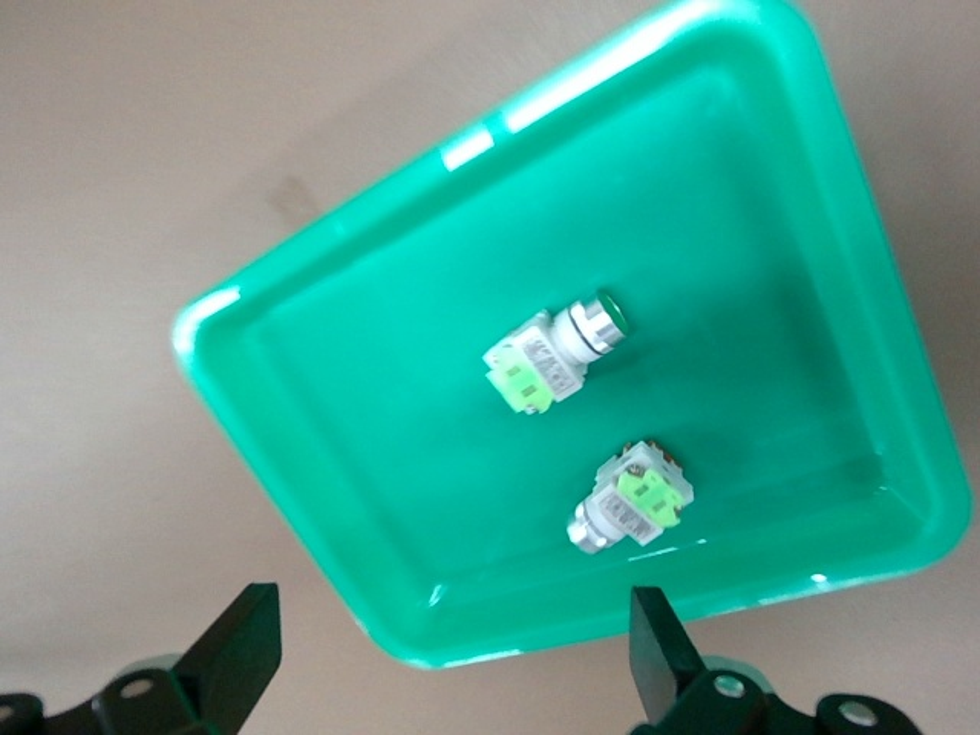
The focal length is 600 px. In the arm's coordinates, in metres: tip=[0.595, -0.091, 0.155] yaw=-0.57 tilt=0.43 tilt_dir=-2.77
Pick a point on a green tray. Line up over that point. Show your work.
Green tray: pixel (679, 175)
Spot straight below the gripper: (543, 395)
Offset right in the image ≈ 0.051 m
Offset up in the image ≈ 0.095 m
Image right, in the arm's axes = (cos(yaw), sin(yaw)) = (cos(-0.57), sin(-0.57)) = (0.842, -0.540)
Image up, in the arm's axes = (-sin(yaw), cos(yaw)) = (0.540, 0.842)
Move = offset right × image right + offset up × image up = 0.051 × (0.842, -0.540) + 0.095 × (0.540, 0.842) = (0.094, 0.052) m
New position = tip + move = (0.595, -0.091) + (0.094, 0.052) = (0.689, -0.039) m
Length of the move = √(0.094² + 0.052²) = 0.107 m
Lined up before moving (within 0.02 m)? 0.107 ≥ 0.02, so no
